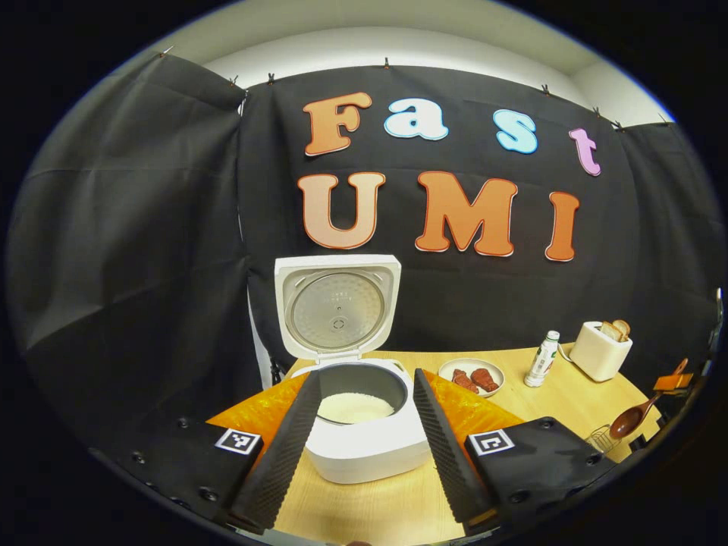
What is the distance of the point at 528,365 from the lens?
0.629 metres

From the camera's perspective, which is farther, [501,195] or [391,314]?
[501,195]

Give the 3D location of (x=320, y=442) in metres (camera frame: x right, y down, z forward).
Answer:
(-0.058, 0.249, 0.238)

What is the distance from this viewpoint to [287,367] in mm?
1060

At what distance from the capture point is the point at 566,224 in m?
0.652

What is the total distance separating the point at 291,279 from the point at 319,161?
0.623 metres

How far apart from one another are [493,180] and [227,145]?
0.995 m

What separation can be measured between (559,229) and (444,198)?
0.469 metres

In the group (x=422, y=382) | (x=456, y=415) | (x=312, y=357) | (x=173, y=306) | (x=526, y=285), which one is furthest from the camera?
(x=526, y=285)

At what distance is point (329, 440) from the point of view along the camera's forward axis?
0.241 meters

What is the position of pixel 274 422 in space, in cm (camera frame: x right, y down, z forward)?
(-4.0, 7.6, 8.4)

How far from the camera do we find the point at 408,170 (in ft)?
2.424

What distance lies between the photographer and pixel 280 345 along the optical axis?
40.38 inches

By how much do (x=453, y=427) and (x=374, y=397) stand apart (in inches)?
19.64

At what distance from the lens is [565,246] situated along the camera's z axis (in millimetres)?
671

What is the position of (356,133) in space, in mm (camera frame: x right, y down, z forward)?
(-29, -573, 740)

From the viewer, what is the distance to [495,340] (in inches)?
31.63

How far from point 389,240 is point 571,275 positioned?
29.12 inches

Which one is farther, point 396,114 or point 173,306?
point 396,114

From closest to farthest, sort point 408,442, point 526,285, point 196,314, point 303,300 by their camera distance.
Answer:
1. point 408,442
2. point 303,300
3. point 196,314
4. point 526,285

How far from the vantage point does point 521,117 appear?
0.594 metres

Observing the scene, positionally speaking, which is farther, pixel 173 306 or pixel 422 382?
pixel 173 306

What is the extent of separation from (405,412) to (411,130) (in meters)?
0.903
